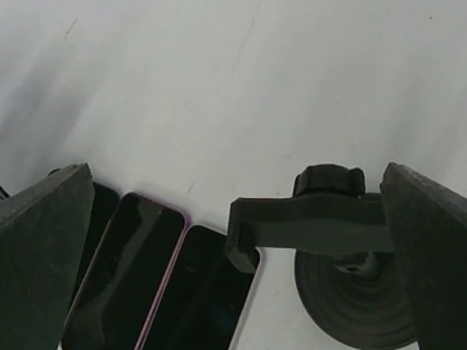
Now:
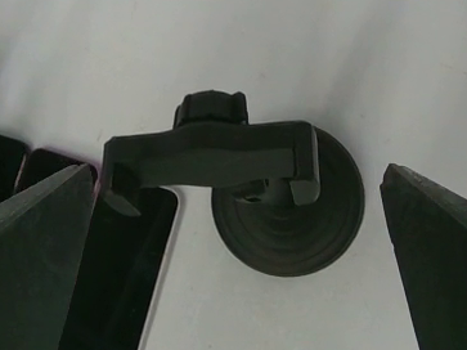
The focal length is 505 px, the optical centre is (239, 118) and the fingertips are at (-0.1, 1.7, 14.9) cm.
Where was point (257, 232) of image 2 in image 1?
[338, 299]
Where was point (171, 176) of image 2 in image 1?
[288, 241]
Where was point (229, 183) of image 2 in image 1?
[336, 252]
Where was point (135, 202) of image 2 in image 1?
[253, 261]
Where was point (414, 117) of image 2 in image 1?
out of view
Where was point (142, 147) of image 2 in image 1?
[266, 210]
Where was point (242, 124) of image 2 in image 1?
[358, 198]
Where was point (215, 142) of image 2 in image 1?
[334, 213]
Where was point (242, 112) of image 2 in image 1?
[360, 187]
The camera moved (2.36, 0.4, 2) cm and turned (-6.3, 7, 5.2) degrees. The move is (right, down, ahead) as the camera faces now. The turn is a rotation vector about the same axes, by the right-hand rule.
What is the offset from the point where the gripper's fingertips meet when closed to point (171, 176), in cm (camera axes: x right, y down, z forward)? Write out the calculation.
Same point in image 1: (288, 241)
Lens distortion: small
Corrected for the turn = (288, 241) rotated by (6.3, -7, -5.2) degrees = (234, 181)
Shift in x = 234 - 171 = 63 px
Pixels from centre = 234 - 239 = -5 px
Depth = (focal length * move right - pixels from centre * move ahead) / shift = (505 * 2.36 - (-5) * 2) / 63 = (1191.8 - (-10)) / 63 = 1201.8 / 63 = 19.1 cm
Right of the camera = (x - centre x) * depth / focal length = (171 - 239) * 19.1 / 505 = -2.6 cm
Down from the camera = (y - centre y) * depth / focal length = (176 - 118) * 19.1 / 505 = 2.2 cm
From the fingertips = (right, down, depth) - fingertips = (-2.6, 2.2, 19.1) - (-0.1, 1.7, 14.9) = (-2.5, 0.5, 4.2) cm
Between the fingers? no
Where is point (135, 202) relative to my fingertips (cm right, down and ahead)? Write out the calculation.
Same point in image 1: (253, 261)
Lens distortion: small
Corrected for the turn = (253, 261) rotated by (6.3, -7, -5.2) degrees = (202, 204)
Shift in x = 202 - 135 = 67 px
Pixels from centre = 202 - 239 = -37 px
Depth = (focal length * move right - pixels from centre * move ahead) / shift = (505 * 2.36 - (-37) * 2) / 67 = (1191.8 - (-74)) / 67 = 1265.8 / 67 = 18.9 cm
Right of the camera = (x - centre x) * depth / focal length = (135 - 239) * 18.9 / 505 = -3.9 cm
Down from the camera = (y - centre y) * depth / focal length = (202 - 118) * 18.9 / 505 = 3.1 cm
From the fingertips = (right, down, depth) - fingertips = (-3.9, 3.1, 18.9) - (-0.1, 1.7, 14.9) = (-3.8, 1.4, 4.0) cm
Between the fingers? no
